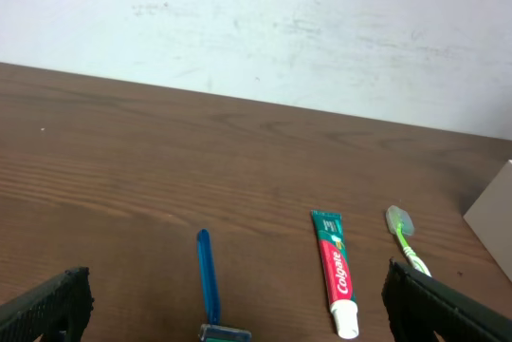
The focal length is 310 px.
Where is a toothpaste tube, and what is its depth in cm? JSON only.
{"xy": [327, 219], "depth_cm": 34.0}
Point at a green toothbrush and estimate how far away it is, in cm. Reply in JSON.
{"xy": [401, 227], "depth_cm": 34.7}
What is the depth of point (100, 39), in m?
0.54
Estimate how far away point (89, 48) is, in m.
0.56
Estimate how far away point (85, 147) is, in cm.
40.4
